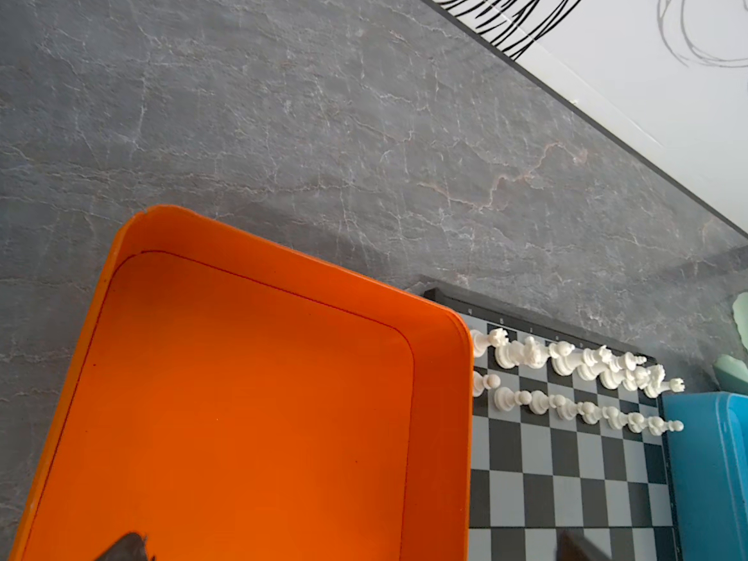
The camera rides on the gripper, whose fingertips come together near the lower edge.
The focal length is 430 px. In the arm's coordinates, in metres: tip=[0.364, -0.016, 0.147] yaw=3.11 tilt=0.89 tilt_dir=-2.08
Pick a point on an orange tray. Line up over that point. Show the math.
Orange tray: at (250, 382)
Where the gripper would land: (209, 496)
Error right in the image ~ 0.015 m
Error up in the image ~ 0.053 m
Image right, in the arm's axes = (cos(yaw), sin(yaw)) = (cos(3.11), sin(3.11)) = (-1.000, 0.032)
Image up, in the arm's axes = (-sin(yaw), cos(yaw)) = (-0.032, -1.000)
Move = error right * image right + error up * image up = 0.015 * (-1.000, 0.032) + 0.053 * (-0.032, -1.000) = (-0.017, -0.053) m
New position = tip + move = (0.364, -0.016) + (-0.017, -0.053) = (0.347, -0.069) m
Length of the move = sqrt((-0.017)**2 + (-0.053)**2) = 0.056 m
Lined up to begin with (within 0.02 m)? 0.056 >= 0.02, so no
